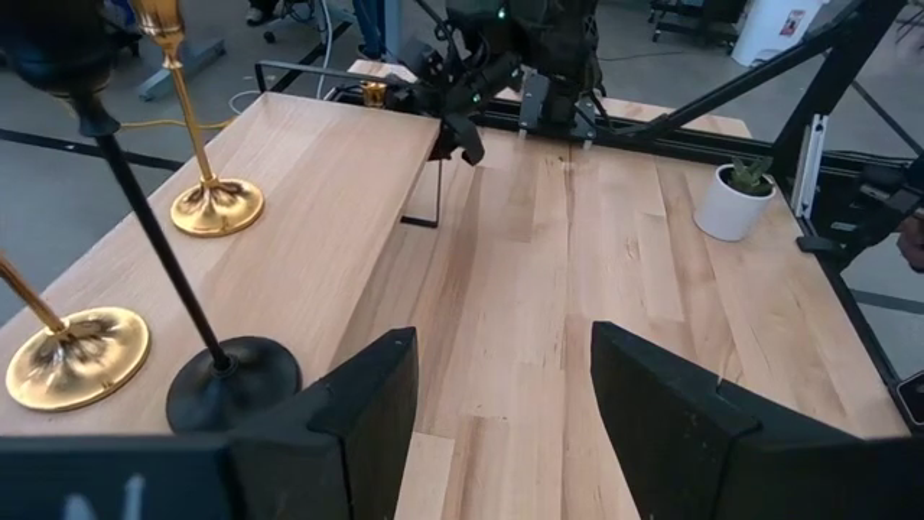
(1) Vertically, in the tool's frame, how far is it from the tool tip's line to the black holder at pixel column 233, row 382? Answer in cm.
Solution: down by 9.6
(2) How far does the camera sit from the black holder at pixel column 233, row 382? Answer in cm. Leave out the unit.
Solution: 26.1
(3) Is the black holder at pixel column 233, row 382 to your left, gripper-wise? Write 1 for yes and 0 for no.
Solution: 1
